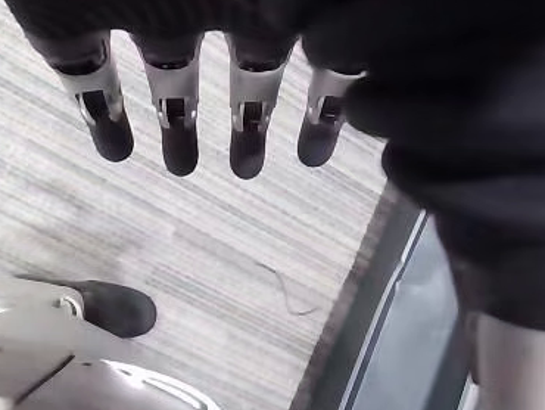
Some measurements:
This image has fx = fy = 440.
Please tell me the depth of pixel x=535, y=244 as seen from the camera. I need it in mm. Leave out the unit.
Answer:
66
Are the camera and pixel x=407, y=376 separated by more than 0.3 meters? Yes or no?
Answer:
Yes.
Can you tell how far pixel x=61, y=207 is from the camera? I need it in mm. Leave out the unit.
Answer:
540
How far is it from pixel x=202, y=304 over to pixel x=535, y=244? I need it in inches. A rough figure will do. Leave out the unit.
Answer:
21
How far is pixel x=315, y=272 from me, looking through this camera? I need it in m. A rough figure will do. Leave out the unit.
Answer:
0.64
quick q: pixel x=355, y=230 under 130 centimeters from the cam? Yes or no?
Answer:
Yes.
